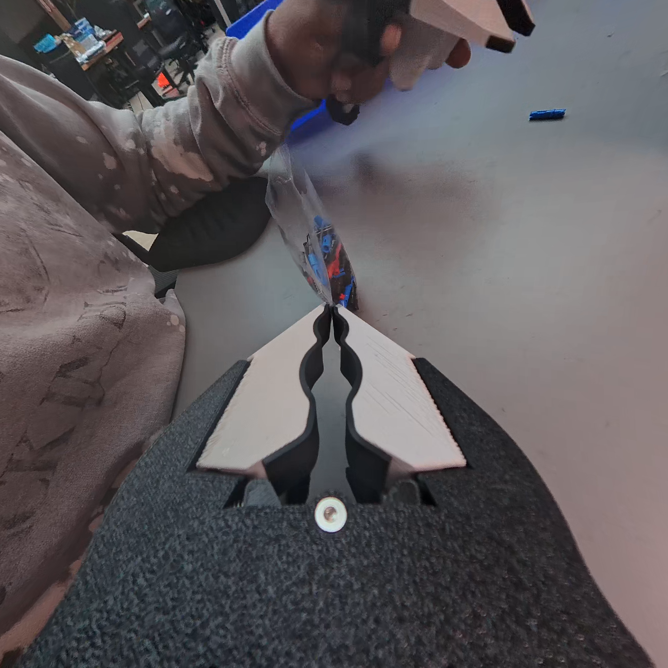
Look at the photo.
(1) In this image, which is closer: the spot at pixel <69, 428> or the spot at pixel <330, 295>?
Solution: the spot at pixel <330, 295>
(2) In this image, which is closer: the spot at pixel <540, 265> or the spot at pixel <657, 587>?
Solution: the spot at pixel <657, 587>
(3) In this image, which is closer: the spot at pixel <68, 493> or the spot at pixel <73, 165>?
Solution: the spot at pixel <68, 493>
